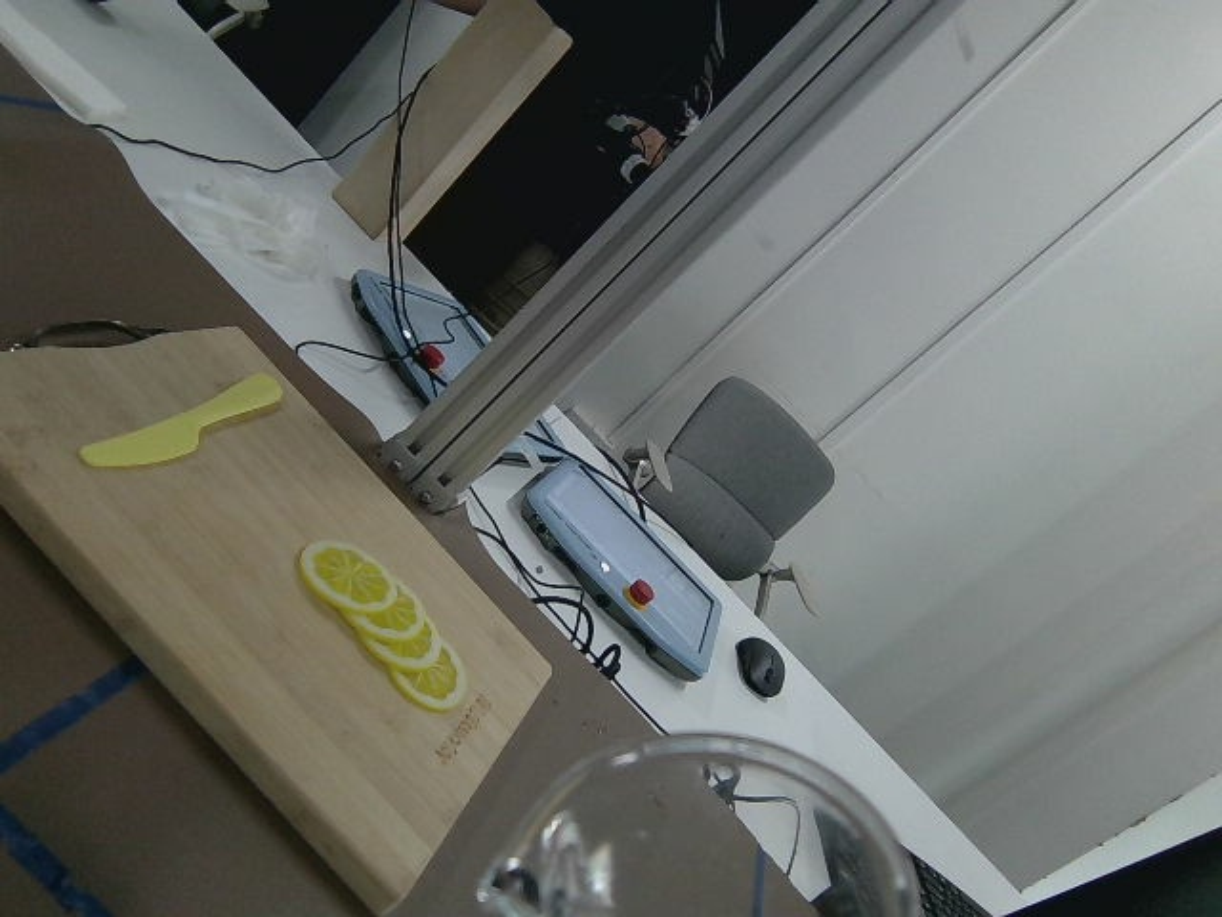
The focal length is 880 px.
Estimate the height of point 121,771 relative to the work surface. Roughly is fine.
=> 0 cm
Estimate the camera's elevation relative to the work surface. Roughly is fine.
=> 34 cm
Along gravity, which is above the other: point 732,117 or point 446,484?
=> point 732,117
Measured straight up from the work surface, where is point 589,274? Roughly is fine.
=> 21 cm
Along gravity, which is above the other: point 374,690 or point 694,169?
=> point 694,169
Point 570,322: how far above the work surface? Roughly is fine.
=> 18 cm
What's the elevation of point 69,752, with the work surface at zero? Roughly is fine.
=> 0 cm
